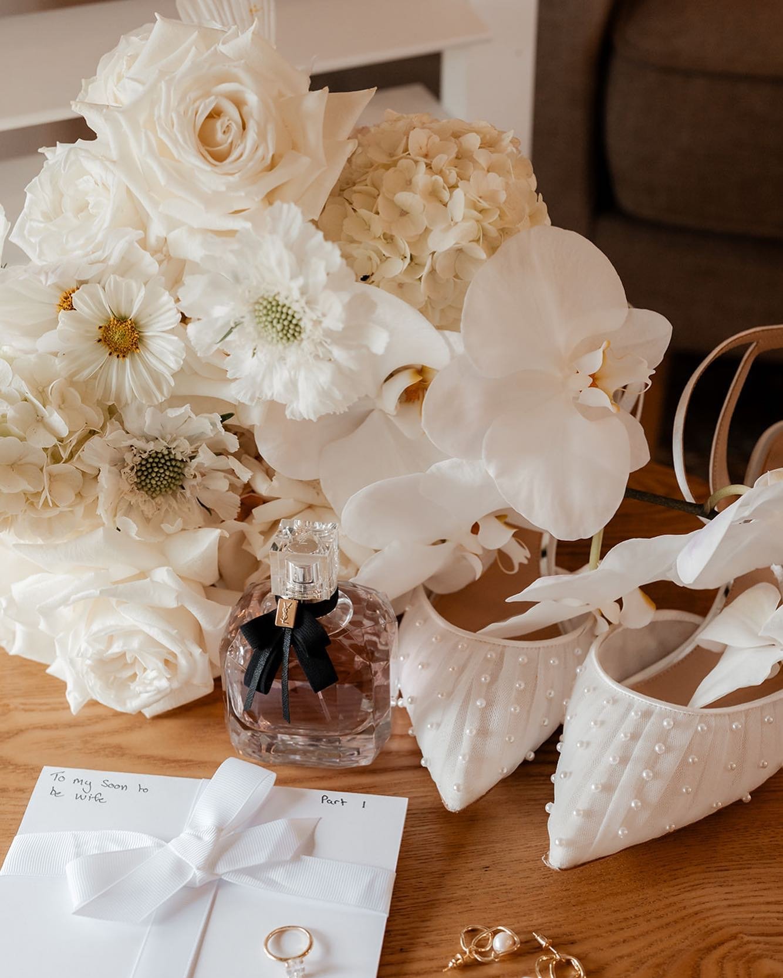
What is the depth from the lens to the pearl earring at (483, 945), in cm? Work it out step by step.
Opposite edges: (452, 958), (520, 945)
Real size across the line of sight ≈ 3.7 cm
Size in the image = √((520 − 452)² + (958 − 945)²) = 69 px
Focal length ≈ 990 px
Distance = focal length × real size / size in the image = 990 × 3.7 / 69 = 53.1 cm
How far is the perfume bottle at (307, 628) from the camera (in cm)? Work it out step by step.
Opposite edges: (307, 520), (307, 766)
Real size across the line of sight ≈ 14.9 cm
Size in the image = 766 − 520 = 246 px
Distance = focal length × real size / size in the image = 990 × 14.9 / 246 = 60.0 cm
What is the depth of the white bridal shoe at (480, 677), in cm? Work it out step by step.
Opposite edges: (409, 721), (597, 621)
Real size across the line of sight ≈ 12.9 cm
Size in the image = √((597 − 409)² + (721 − 621)²) = 213 px
Distance = focal length × real size / size in the image = 990 × 12.9 / 213 = 60.0 cm
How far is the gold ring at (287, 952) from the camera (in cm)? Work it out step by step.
Opposite edges: (263, 944), (314, 944)
Real size across the line of sight ≈ 2.7 cm
Size in the image = 314 − 263 = 51 px
Distance = focal length × real size / size in the image = 990 × 2.7 / 51 = 52.4 cm
